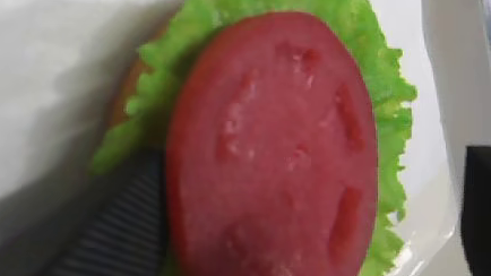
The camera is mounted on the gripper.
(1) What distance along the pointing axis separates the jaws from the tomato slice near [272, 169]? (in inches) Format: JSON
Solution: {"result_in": 0.7}
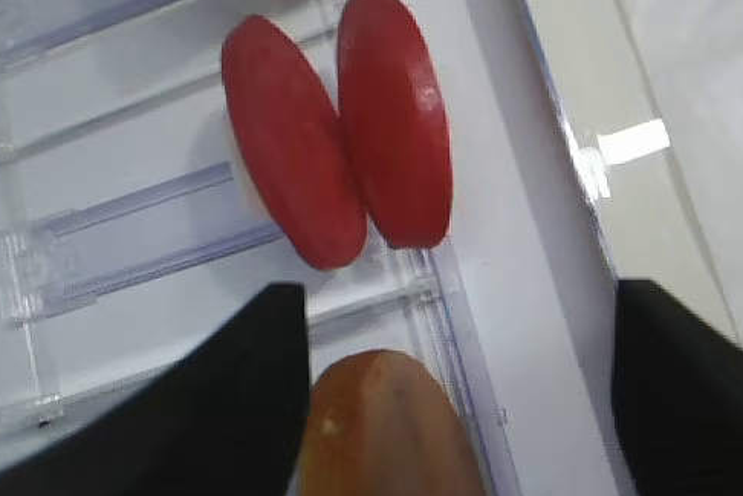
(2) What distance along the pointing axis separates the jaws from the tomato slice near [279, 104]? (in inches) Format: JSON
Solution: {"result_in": 4.6}
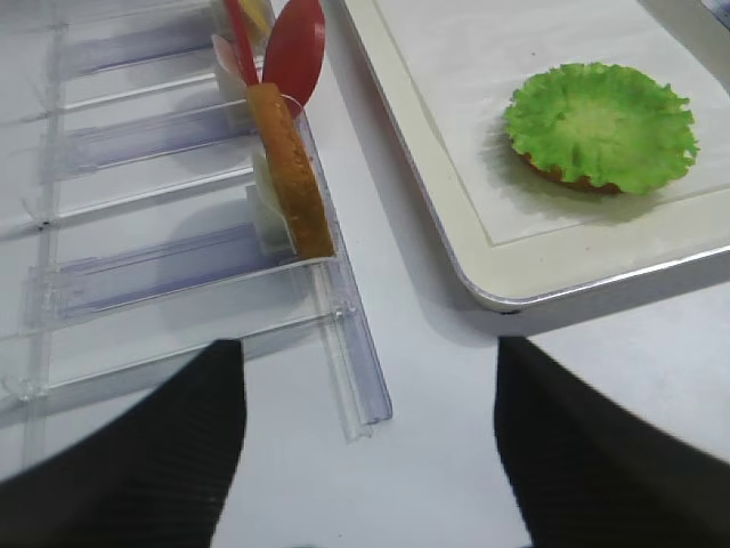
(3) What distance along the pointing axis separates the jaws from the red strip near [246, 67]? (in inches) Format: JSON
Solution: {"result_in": 10.2}
